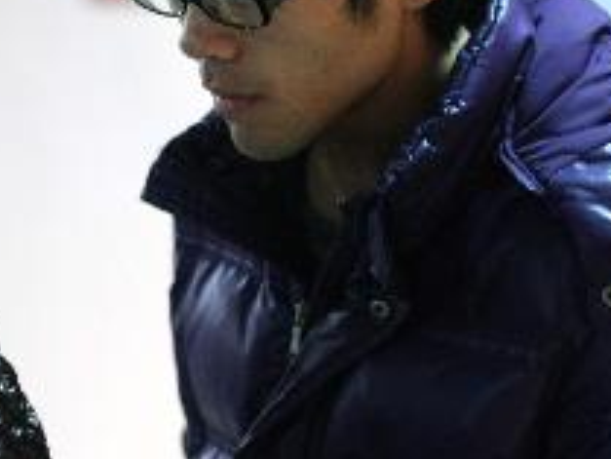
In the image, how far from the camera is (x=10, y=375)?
124cm

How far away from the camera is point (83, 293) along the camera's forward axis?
479 cm

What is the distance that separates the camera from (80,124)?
476cm

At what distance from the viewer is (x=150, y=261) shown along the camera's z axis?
483 centimetres

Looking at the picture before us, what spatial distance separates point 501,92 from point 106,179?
120 inches

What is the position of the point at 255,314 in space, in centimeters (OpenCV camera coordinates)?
(-3, 6, 194)

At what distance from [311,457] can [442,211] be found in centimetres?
19

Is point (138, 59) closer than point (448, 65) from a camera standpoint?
No

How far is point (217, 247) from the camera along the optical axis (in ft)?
6.66

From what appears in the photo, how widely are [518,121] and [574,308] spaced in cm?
14

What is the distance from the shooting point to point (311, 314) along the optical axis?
1.88m

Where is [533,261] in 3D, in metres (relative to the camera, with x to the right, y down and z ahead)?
(0.14, 0.02, 1.76)

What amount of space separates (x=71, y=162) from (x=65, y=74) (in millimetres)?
153

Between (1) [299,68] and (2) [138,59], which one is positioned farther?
(2) [138,59]

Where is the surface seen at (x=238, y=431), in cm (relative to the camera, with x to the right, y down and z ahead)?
(-5, 14, 194)

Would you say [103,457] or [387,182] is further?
[103,457]

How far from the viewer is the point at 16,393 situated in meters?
1.23

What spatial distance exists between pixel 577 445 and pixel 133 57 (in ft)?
10.3

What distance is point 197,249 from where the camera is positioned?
2087 mm

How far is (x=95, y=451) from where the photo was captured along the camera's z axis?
4.80 m

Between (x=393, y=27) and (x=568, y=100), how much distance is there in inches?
4.9
